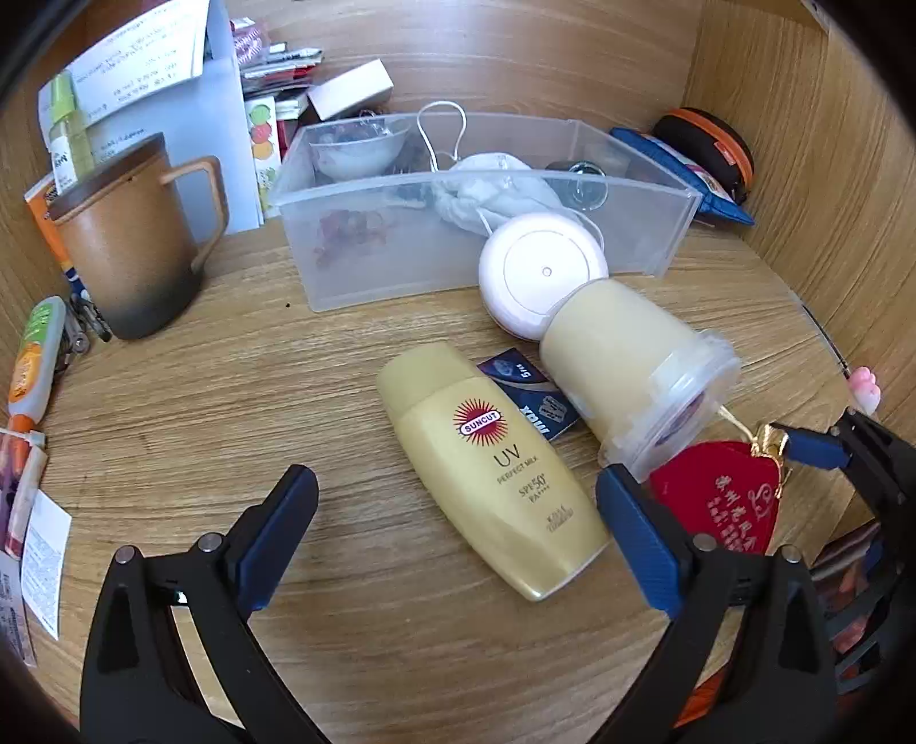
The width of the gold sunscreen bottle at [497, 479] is 42 millimeters.
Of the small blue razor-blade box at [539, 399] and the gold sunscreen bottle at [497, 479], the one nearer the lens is the gold sunscreen bottle.
